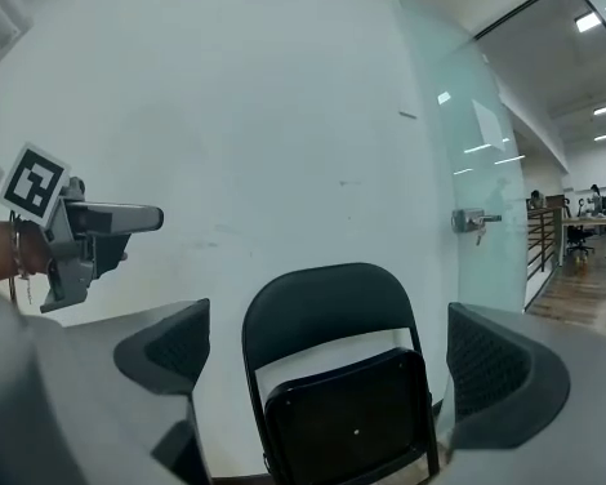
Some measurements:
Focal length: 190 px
* **straight-line distance point (182,258) to point (369,78) (m):** 0.818
* **point (410,382) observed depth (m):** 0.447
* **spatial distance point (268,99) to point (495,130) (m):** 1.097
* **depth at point (495,130) (m):** 0.604
* **Euclidean distance point (486,127) to point (386,199) (m):** 0.724
* **point (386,199) observed depth (m):** 0.562
* **which nearer point (182,258) or point (369,78):** point (182,258)
